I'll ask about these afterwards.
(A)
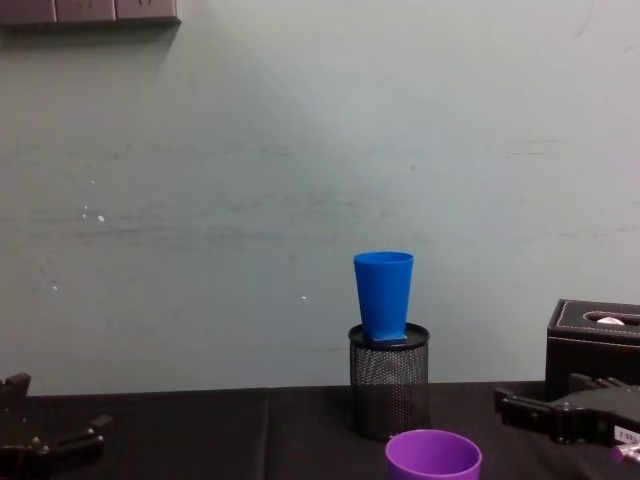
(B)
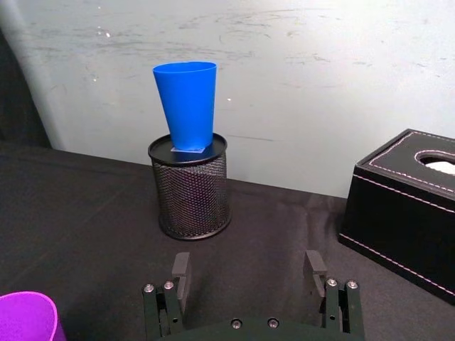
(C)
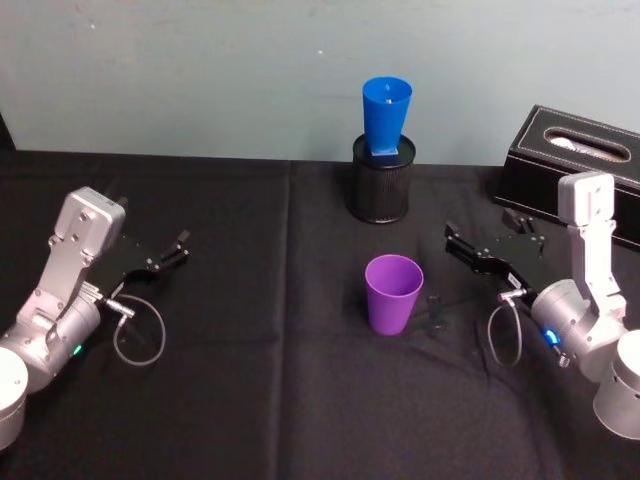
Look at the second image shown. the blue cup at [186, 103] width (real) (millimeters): 51
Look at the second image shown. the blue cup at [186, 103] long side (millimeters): 97
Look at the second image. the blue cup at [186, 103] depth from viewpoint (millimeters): 265
